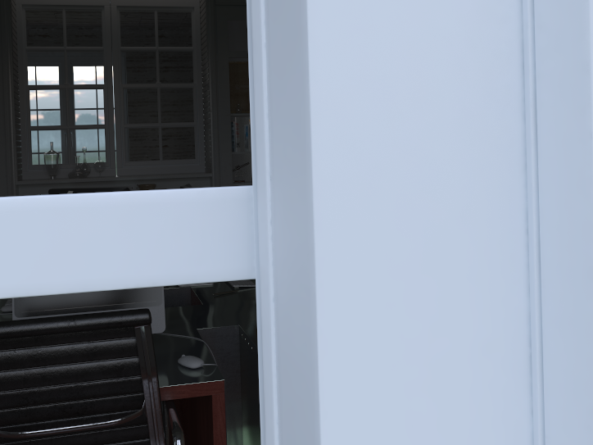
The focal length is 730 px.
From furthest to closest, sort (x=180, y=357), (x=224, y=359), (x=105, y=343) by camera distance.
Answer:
(x=224, y=359) > (x=180, y=357) > (x=105, y=343)

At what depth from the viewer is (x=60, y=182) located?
5480mm

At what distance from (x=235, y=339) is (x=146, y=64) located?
368 centimetres

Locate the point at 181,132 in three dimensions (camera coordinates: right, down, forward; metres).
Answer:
(-0.97, -0.76, 6.04)

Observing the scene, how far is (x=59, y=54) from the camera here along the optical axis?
5.71 metres

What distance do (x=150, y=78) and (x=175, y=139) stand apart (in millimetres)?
551

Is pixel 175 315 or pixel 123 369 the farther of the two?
pixel 175 315

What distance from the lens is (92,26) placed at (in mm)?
5760

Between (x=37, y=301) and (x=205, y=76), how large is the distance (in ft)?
12.4

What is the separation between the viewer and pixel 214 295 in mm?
3378

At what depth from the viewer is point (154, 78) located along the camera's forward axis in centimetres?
593

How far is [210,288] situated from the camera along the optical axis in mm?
3568

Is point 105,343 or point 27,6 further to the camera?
point 27,6

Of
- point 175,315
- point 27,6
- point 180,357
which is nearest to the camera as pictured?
point 180,357

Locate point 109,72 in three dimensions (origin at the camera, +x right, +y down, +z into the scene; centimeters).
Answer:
(-153, -122, 580)

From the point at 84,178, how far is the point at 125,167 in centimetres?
45

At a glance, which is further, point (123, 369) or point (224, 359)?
point (224, 359)

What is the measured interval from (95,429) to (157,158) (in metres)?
4.28

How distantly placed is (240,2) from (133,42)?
0.95 meters

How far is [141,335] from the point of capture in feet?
6.04

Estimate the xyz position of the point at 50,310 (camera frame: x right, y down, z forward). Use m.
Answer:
(-0.80, 0.28, 2.37)

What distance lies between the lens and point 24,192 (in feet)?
18.4

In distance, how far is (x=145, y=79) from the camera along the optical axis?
5.91 meters
